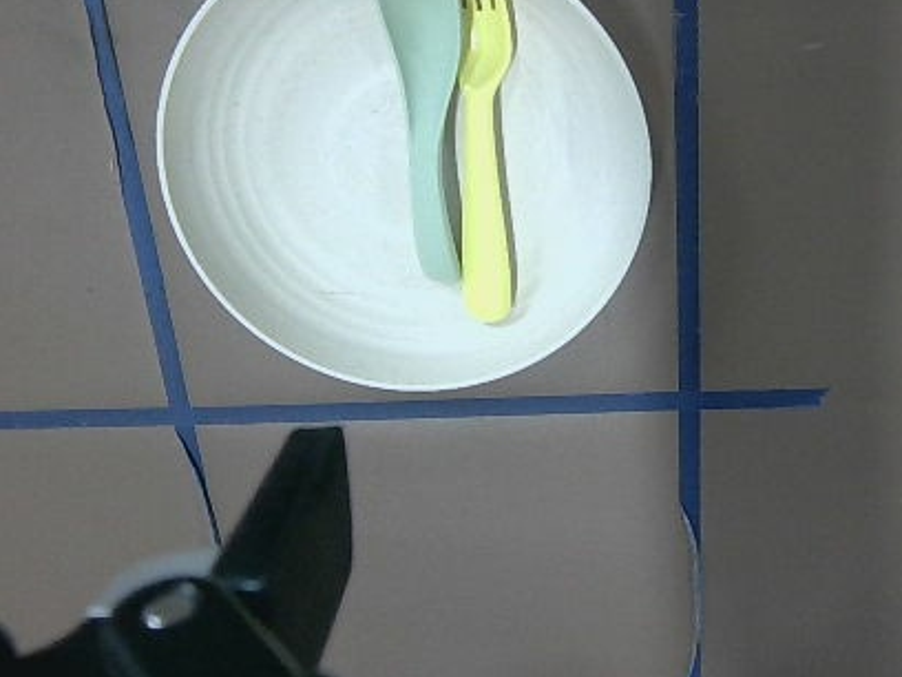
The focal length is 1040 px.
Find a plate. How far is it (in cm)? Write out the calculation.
Location: (281, 118)
Edges: (158, 155), (651, 155)
Apparent span = 651 - 158 = 493 px
True span: about 20.0 cm
Distance from the camera = focal length * true span / apparent span = 1040 * 20.0 / 493 = 42.2 cm
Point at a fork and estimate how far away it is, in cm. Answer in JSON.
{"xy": [487, 277], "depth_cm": 44.0}
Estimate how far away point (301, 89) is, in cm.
43.1
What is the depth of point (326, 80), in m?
0.430
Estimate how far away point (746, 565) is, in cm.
50.7
